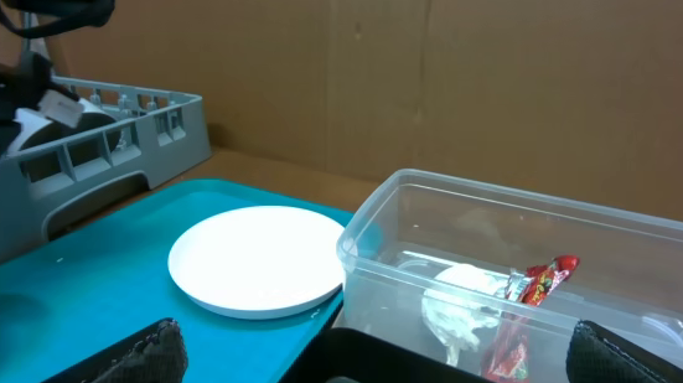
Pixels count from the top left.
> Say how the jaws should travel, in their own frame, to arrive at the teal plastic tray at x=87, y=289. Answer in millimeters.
left: 270 millimeters / down: 164 millimeters / forward: 228 millimeters
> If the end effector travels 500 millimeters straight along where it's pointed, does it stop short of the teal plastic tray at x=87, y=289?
no
